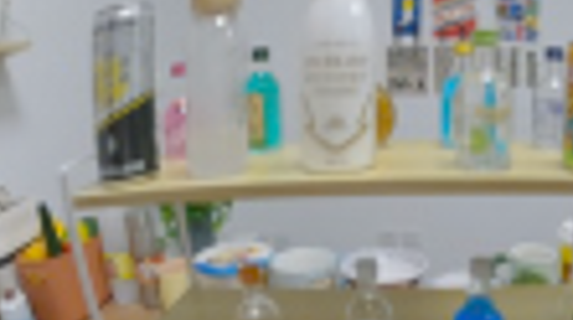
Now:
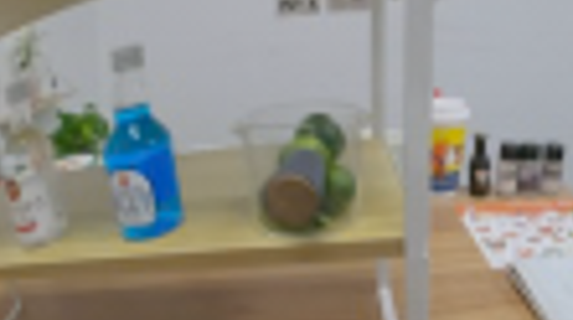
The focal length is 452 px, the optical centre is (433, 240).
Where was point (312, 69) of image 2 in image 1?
hidden
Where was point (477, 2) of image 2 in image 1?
hidden
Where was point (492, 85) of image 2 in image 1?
out of view
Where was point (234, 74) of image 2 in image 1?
hidden
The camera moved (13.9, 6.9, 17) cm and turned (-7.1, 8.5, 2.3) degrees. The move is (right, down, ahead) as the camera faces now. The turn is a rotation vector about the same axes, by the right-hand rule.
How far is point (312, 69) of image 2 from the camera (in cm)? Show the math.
Match in image 1: hidden, so can't triangulate
Depth ≈ 182.7 cm
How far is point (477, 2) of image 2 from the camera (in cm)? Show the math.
Match in image 1: hidden, so can't triangulate
Depth ≈ 183.5 cm
